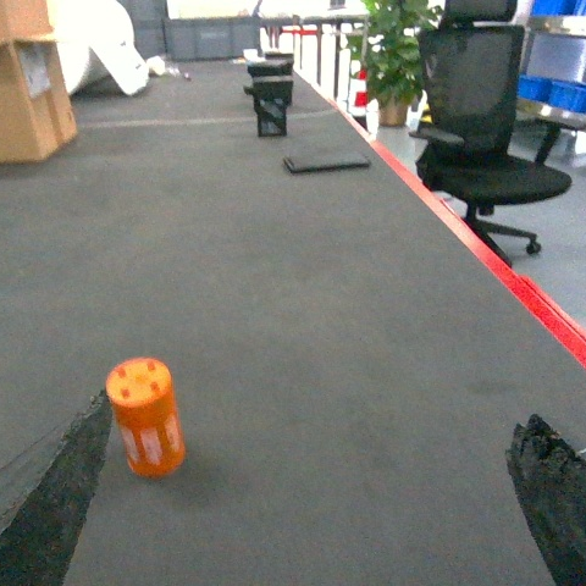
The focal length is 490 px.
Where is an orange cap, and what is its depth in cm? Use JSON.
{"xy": [147, 419], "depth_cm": 33.4}
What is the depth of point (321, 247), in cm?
69.6
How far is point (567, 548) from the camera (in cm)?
8.2
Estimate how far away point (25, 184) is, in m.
0.972
